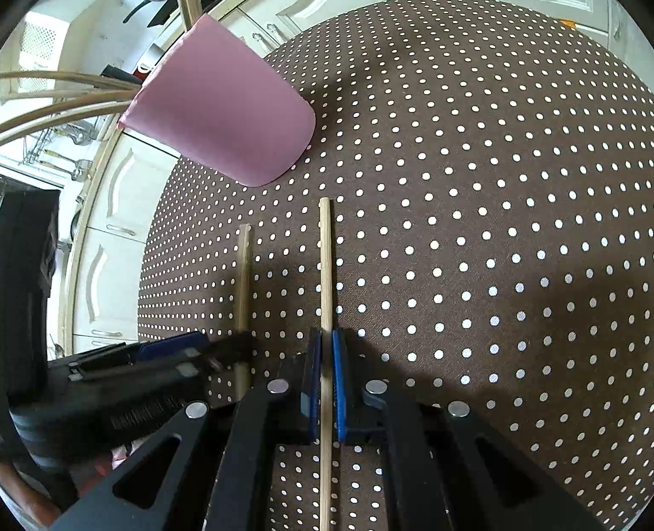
depth of the spot at pixel (257, 368) = 0.161 m
distance from the spot at pixel (512, 377) to the spot at pixel (139, 170) = 1.283 m
deeper of the spot at pixel (512, 377) and the spot at pixel (427, 199) = The spot at pixel (427, 199)
closer one (the spot at pixel (350, 72), the spot at pixel (139, 170)) = The spot at pixel (350, 72)
d(the spot at pixel (140, 191), the spot at pixel (513, 168)) = 1.235 m
the spot at pixel (513, 168) camera distance = 0.100 m
the spot at pixel (140, 191) distance from viewpoint = 0.901 m
